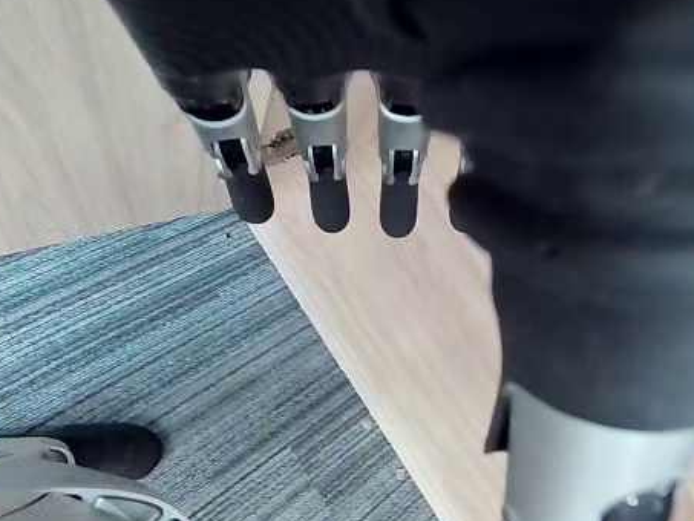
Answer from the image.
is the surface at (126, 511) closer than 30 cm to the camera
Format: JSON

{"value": true}

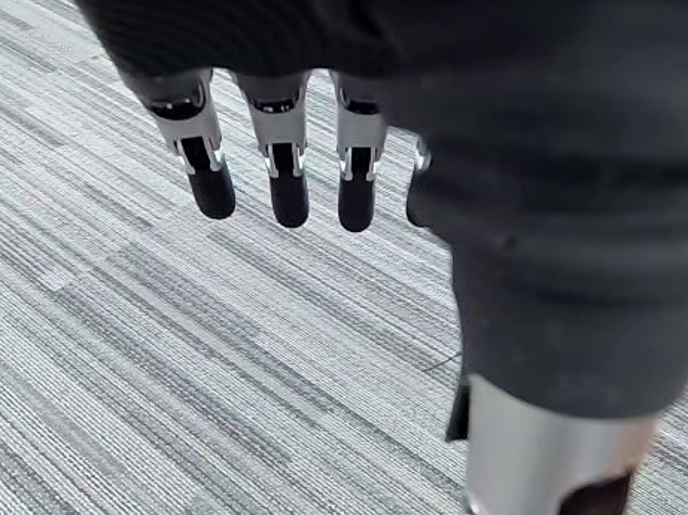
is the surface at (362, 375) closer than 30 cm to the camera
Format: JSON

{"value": false}

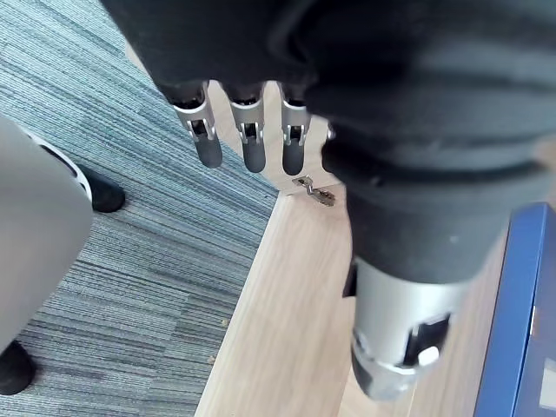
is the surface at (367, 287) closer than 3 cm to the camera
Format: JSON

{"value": false}

